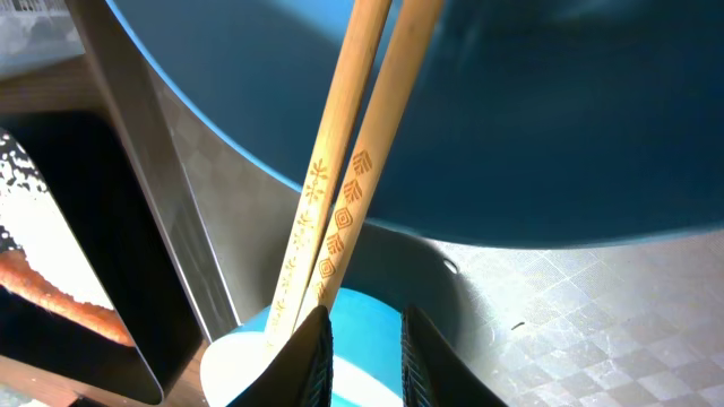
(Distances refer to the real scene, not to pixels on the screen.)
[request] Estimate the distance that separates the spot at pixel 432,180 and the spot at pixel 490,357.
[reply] 106 millimetres.
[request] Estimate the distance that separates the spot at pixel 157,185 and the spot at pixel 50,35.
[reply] 73 millimetres.
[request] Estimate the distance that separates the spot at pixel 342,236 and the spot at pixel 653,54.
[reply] 88 millimetres.
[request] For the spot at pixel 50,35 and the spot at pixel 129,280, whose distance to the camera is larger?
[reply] The spot at pixel 129,280.
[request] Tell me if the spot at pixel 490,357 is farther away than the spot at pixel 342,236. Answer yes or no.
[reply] Yes.
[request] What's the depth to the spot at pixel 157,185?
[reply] 179 millimetres.
